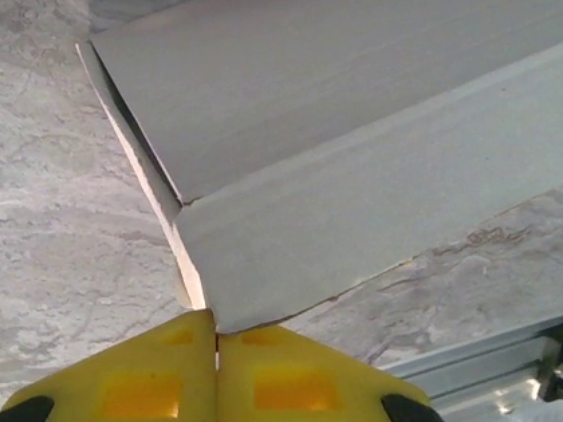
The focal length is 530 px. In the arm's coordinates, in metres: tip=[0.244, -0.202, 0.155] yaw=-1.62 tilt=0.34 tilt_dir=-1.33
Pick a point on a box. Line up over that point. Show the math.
Box: at (373, 130)
Spot straight below the gripper: (102, 117)
Offset right in the picture ≈ 0.034 m
Offset up in the picture ≈ 0.033 m (measured parallel to the ground, though from here the point appears below the landing spot)
Picture right, in the arm's axes = (cos(yaw), sin(yaw)) = (cos(-1.62), sin(-1.62)) = (-0.049, -0.999)
Picture up, in the arm's axes = (-sin(yaw), cos(yaw)) = (0.999, -0.049)
Move = offset right * picture right + offset up * picture up = 0.034 * (-0.049, -0.999) + 0.033 * (0.999, -0.049) = (0.031, -0.036) m
New position = tip + move = (0.244, -0.202) + (0.031, -0.036) = (0.275, -0.238) m
Length of the move = sqrt(0.031^2 + (-0.036)^2) = 0.048 m
Lined up before the move (within 0.02 m)? 0.048 >= 0.02, so no
